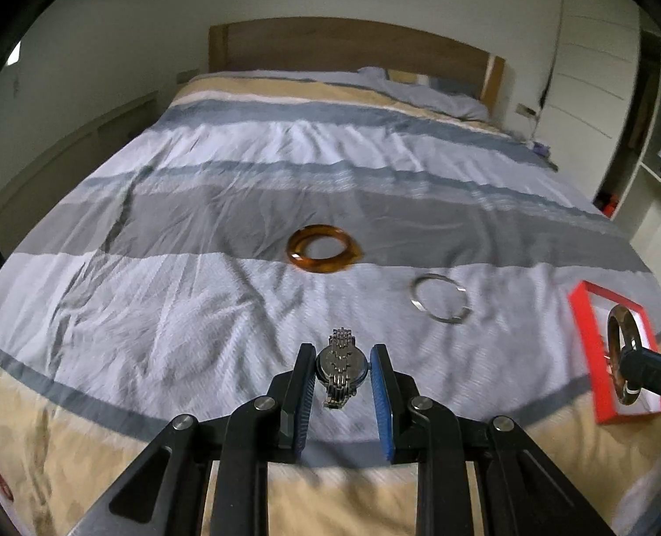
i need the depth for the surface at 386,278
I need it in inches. That's 11.0 inches.
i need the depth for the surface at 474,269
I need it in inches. That's 11.8 inches.
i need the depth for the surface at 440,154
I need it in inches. That's 24.2 inches.
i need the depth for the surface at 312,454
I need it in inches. That's 6.1 inches.
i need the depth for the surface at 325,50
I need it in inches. That's 46.8 inches.
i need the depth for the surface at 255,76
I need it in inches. That's 41.8 inches.
